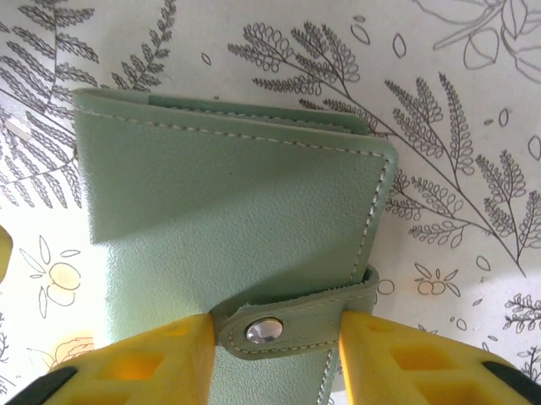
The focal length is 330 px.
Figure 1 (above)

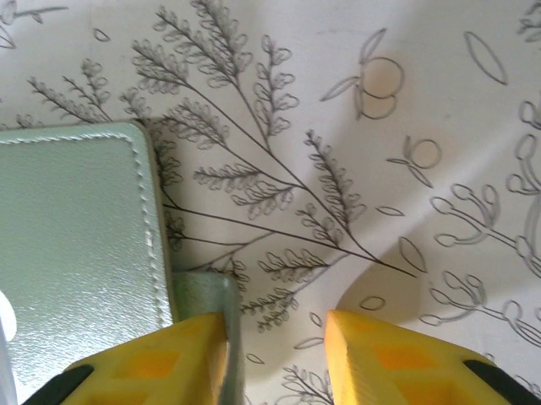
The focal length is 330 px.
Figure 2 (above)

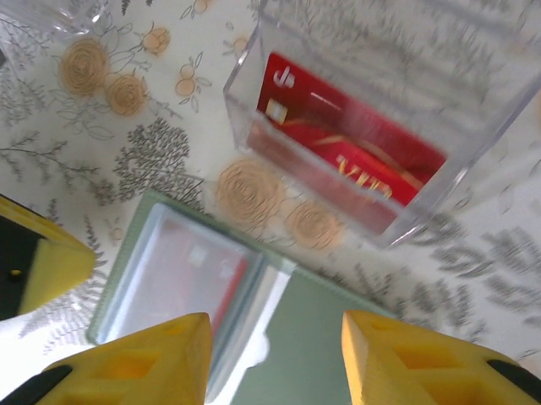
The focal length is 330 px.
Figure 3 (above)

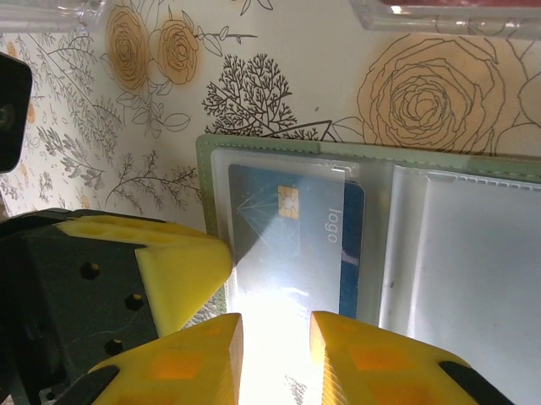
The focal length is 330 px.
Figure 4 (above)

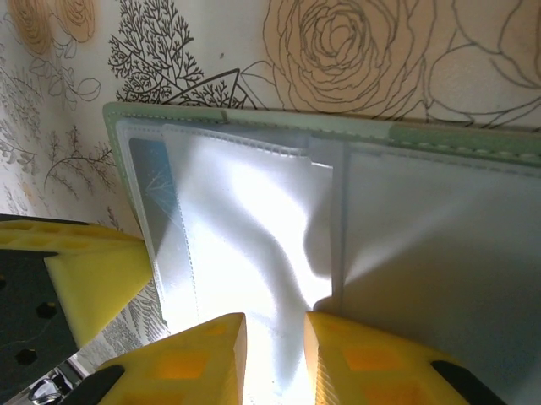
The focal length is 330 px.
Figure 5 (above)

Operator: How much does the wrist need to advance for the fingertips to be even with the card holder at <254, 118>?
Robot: 1.7 centimetres
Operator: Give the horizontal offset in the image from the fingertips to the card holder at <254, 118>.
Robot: 0.6 centimetres left
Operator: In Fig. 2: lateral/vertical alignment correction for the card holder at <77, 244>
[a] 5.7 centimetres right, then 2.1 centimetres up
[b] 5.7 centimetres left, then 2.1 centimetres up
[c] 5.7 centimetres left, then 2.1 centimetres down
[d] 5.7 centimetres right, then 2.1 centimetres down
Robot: b
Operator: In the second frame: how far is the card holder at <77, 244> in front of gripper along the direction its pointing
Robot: 1.1 centimetres
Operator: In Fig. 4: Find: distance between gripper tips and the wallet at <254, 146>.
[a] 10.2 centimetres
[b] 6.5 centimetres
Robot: b
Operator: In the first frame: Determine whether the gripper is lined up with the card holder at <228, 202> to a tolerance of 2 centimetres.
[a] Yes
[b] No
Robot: b
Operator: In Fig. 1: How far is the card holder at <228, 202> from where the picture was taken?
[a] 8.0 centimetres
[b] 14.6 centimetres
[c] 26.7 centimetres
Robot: a
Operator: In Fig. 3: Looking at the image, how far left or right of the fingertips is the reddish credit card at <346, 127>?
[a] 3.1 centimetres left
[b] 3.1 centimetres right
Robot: b
